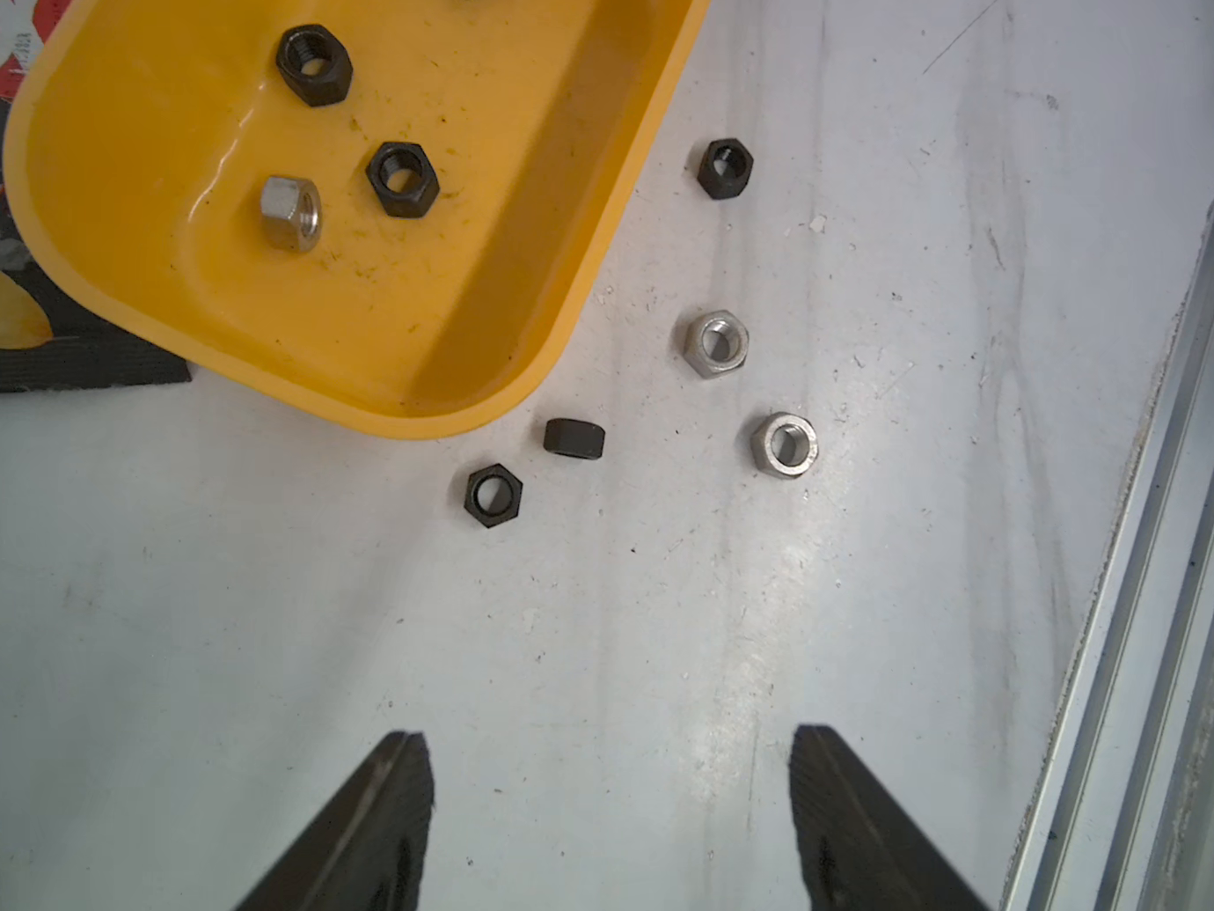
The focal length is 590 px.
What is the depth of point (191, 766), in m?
0.205
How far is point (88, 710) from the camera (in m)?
0.202
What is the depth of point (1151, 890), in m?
0.261
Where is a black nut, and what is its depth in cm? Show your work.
Pixel: (315, 63)
Endpoints: (292, 88), (338, 41)
Span in the image = √((338 − 292)² + (88 − 41)²) = 66 px
Real span ≈ 2.4 cm
Depth = focal length × real span / span in the image = 590 × 2.4 / 66 = 21.5 cm
